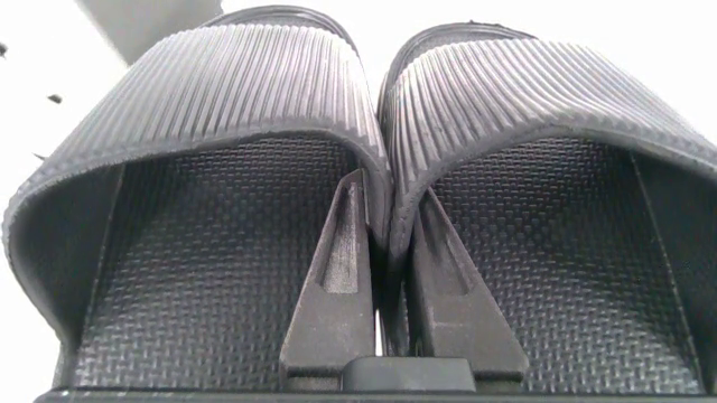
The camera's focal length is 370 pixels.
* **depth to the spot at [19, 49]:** 35.9 cm
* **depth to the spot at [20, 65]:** 36.2 cm
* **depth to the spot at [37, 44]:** 36.8 cm
